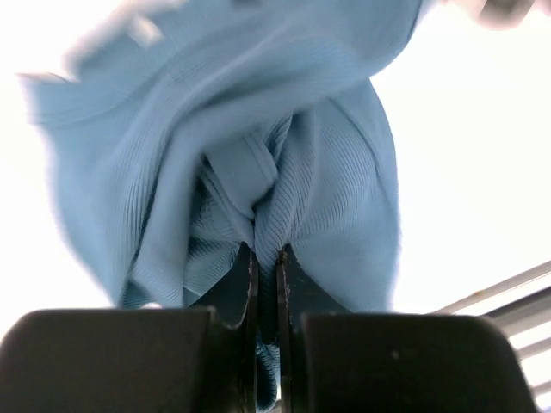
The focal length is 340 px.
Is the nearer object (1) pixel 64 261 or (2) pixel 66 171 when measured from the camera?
(2) pixel 66 171

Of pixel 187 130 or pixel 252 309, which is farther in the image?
pixel 187 130

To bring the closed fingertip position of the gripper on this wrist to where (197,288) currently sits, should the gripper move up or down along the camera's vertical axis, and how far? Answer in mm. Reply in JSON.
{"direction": "down", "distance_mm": 22}

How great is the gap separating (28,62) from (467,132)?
0.276 m

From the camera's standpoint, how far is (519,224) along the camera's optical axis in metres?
0.208

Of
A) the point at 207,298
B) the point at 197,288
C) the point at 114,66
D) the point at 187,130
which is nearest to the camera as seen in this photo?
the point at 207,298

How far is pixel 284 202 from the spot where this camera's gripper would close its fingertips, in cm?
2.4

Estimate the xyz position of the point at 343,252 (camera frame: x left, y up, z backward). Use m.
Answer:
(-0.035, -0.023, -0.178)

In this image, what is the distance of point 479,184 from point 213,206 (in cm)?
16.2

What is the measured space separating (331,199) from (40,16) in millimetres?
212

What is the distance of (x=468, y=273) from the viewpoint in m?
0.215

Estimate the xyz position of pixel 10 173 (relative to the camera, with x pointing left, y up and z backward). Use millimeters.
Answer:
(179, 24, -223)

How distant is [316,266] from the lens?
0.573 ft

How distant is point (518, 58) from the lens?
192mm

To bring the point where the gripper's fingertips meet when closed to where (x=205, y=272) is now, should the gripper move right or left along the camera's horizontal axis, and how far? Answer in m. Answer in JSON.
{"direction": "left", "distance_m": 0.035}

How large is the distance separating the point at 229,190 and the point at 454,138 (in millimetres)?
142

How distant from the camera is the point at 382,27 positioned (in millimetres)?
178

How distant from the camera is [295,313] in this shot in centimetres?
7.5

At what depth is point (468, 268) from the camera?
0.215m

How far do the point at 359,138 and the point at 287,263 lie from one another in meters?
0.088

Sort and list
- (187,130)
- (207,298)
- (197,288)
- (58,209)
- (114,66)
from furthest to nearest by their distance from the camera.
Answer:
1. (58,209)
2. (114,66)
3. (197,288)
4. (187,130)
5. (207,298)

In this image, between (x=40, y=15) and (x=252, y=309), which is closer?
(x=252, y=309)

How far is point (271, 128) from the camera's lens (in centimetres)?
16.1

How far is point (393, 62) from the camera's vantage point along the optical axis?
0.640 feet

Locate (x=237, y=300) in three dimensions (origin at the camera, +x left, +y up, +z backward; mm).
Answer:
(10, -23, -85)

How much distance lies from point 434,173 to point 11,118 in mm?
274

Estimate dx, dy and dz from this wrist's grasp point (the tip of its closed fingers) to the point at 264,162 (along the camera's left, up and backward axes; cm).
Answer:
(0.4, 4.1, -0.6)
